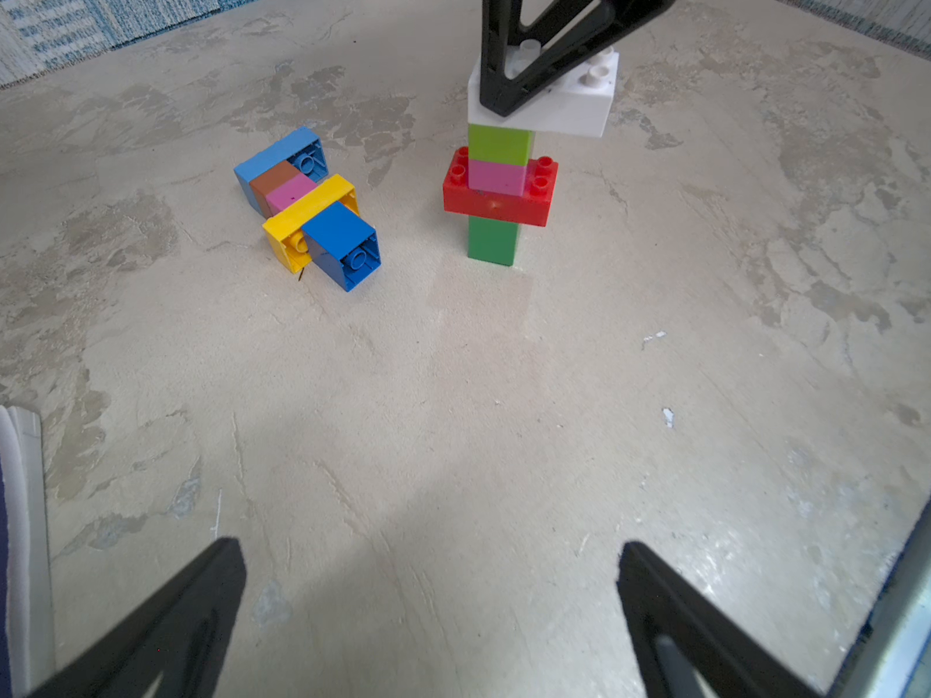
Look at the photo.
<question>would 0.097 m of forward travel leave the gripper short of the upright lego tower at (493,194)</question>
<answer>Yep.</answer>
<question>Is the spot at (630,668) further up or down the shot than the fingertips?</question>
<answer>Down.</answer>
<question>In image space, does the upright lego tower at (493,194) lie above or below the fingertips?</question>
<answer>Above.</answer>
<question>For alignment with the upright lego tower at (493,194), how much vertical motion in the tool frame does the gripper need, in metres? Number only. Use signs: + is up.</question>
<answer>+0.056</answer>
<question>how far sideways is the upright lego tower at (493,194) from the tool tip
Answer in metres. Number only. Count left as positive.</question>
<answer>-0.033</answer>
